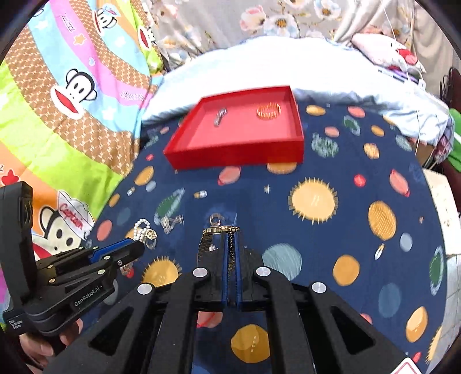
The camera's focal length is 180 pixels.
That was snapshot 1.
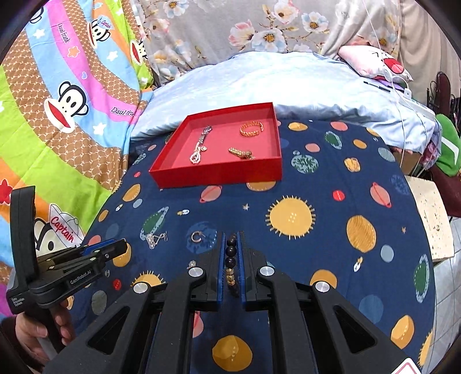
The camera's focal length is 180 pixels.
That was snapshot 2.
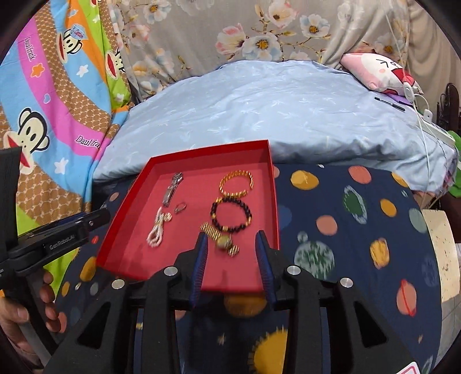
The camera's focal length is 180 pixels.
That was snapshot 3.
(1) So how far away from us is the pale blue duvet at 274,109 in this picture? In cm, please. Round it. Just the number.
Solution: 41
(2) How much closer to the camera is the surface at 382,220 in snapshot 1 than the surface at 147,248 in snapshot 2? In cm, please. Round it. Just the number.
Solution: 8
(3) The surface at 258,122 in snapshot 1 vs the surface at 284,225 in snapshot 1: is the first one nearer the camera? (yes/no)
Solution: no
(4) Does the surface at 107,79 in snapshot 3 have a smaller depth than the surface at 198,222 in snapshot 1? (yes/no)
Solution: no
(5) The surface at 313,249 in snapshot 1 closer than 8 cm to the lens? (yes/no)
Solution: no
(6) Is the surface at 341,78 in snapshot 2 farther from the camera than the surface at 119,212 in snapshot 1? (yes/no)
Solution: yes
